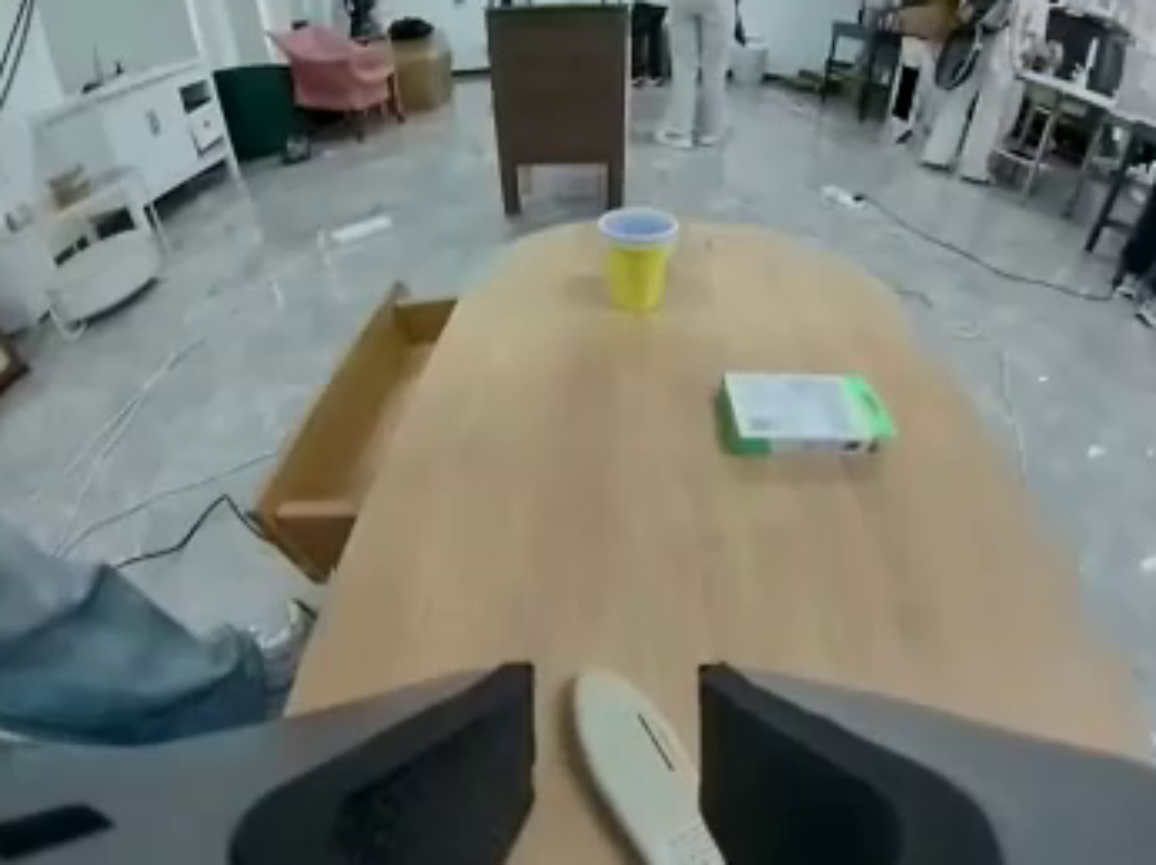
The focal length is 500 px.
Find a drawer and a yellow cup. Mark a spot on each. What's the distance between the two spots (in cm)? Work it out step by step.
Drawer: at (335, 459), depth ≈ 46.8 cm
Yellow cup: at (639, 232), depth ≈ 47.0 cm
Offset across the image ≈ 37.8 cm
Depth offset = 47.0 - 46.8 = 0.2 cm
Total distance = √(offset across the image² + depth offset²) = √(37.8² + 0.2²) = 37.8 cm
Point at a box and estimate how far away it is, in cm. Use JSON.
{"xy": [766, 412], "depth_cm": 35.4}
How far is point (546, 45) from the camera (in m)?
1.457
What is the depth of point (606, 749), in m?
0.205
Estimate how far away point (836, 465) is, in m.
0.341
